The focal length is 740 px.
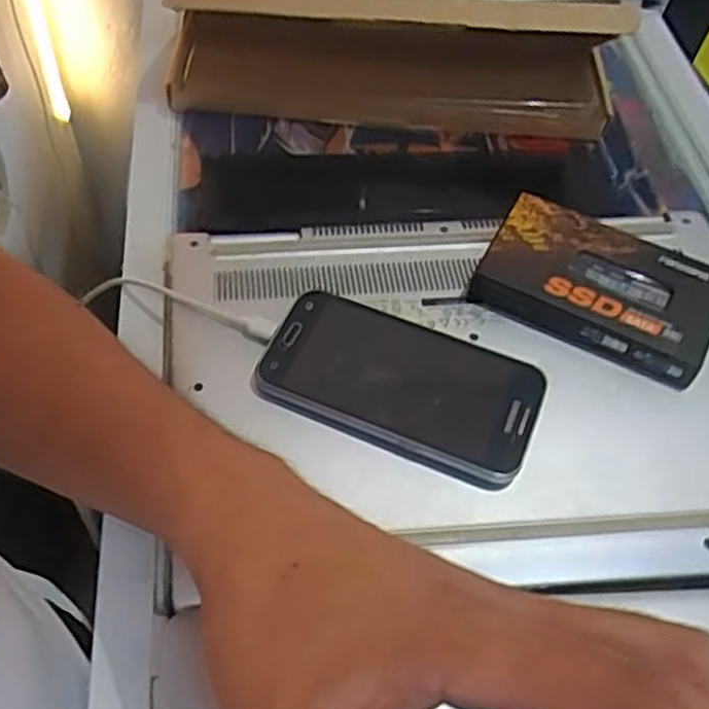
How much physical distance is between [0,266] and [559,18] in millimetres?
337

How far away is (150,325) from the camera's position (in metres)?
0.40

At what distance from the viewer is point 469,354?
37.0 centimetres

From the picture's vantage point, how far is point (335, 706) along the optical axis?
17.2cm

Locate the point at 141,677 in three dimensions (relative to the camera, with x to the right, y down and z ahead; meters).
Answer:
(-0.090, 0.136, 0.296)

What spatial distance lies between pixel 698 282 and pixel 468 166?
0.521ft

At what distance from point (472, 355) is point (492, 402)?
30 millimetres

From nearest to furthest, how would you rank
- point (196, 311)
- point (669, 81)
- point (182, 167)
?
point (196, 311) < point (182, 167) < point (669, 81)

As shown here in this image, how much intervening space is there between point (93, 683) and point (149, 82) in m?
0.38

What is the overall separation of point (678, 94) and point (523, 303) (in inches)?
10.90

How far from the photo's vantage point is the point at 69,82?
40.68 inches

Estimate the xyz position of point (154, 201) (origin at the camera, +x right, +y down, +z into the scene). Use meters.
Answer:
(-0.124, -0.094, 0.448)

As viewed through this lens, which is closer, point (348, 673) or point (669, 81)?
point (348, 673)

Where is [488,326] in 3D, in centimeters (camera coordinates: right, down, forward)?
(6.7, -1.4, 38.7)

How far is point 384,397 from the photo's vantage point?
13.74 inches

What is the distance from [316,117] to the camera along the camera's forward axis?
0.50 m

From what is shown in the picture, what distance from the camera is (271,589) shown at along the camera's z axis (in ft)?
0.64

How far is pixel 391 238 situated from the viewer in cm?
41.7

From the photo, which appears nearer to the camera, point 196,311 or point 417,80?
point 196,311

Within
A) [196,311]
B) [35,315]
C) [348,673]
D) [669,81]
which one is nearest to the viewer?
[348,673]

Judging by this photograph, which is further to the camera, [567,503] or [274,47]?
[274,47]

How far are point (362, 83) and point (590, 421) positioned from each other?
0.904ft

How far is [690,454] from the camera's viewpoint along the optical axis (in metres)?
0.35
